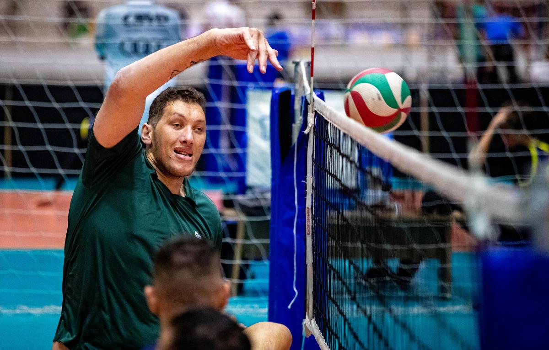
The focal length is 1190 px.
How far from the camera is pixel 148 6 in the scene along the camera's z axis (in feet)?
42.5

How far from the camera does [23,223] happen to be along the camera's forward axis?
14.0 metres

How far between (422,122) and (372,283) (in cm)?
1290

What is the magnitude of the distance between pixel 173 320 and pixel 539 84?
13870mm

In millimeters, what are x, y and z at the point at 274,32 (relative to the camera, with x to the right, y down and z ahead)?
(-3, -1711, 14297)

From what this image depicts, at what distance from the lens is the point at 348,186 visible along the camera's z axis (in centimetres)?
480

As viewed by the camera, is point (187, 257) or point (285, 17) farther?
point (285, 17)

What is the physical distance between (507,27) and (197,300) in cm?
1268

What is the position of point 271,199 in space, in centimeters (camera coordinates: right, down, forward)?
(-1, 14, 659)

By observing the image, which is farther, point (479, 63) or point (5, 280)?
point (479, 63)

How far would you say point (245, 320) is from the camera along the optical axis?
8.46 m

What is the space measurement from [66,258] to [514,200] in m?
2.81

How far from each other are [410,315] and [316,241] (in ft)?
1.90

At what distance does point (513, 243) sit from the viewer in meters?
6.66

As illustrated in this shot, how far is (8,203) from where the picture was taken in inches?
632

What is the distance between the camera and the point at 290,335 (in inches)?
179

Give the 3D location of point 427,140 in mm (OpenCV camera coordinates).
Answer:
(2192, -487, 17062)

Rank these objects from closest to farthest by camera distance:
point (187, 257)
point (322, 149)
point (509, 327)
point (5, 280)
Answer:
point (509, 327) → point (187, 257) → point (322, 149) → point (5, 280)

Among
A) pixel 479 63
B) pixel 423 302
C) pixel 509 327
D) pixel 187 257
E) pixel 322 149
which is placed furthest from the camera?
pixel 479 63

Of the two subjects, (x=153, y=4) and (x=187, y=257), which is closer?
(x=187, y=257)

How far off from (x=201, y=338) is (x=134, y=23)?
10.1 m

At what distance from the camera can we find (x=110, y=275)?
4293mm

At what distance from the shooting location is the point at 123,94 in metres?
4.08
